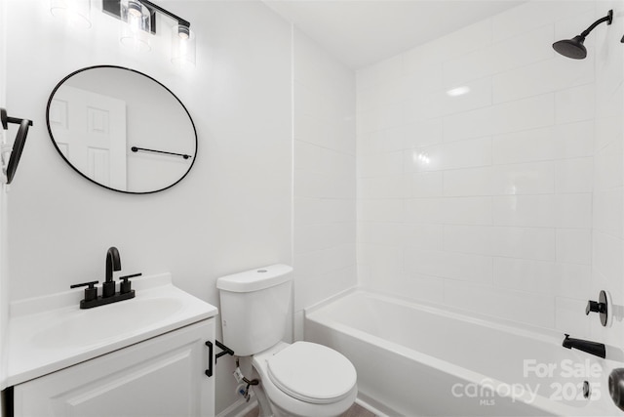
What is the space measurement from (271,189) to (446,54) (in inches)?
66.2

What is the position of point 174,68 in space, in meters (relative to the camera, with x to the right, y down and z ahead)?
(-0.69, -0.70, 1.38)

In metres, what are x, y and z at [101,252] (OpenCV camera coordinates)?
(-0.88, 0.18, 1.15)

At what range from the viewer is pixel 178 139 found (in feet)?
4.57

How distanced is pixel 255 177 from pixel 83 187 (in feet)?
2.85

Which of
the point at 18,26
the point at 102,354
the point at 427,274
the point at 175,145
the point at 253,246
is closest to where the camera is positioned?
the point at 102,354

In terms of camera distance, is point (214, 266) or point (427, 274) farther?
point (427, 274)

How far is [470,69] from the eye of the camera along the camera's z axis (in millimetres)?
1985

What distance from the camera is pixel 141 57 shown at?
4.16 ft

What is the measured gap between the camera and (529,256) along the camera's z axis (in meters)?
1.77

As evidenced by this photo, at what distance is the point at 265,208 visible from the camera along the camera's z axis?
5.97 ft

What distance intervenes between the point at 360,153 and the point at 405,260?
40.9 inches

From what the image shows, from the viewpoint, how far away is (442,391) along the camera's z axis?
54.6 inches

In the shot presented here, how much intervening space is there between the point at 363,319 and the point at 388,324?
21cm

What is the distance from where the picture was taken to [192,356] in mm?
993

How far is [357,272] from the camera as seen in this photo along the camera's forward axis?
2.60 metres

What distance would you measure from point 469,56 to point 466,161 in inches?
29.9

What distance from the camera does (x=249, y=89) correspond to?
173cm

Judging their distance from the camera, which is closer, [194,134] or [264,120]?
[194,134]

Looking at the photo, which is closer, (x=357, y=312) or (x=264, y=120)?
(x=264, y=120)

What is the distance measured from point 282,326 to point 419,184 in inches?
59.0

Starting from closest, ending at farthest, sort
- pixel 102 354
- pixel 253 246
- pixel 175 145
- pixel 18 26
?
pixel 102 354
pixel 18 26
pixel 175 145
pixel 253 246

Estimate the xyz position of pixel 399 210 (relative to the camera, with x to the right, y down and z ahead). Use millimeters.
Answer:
(741, 17, 2336)
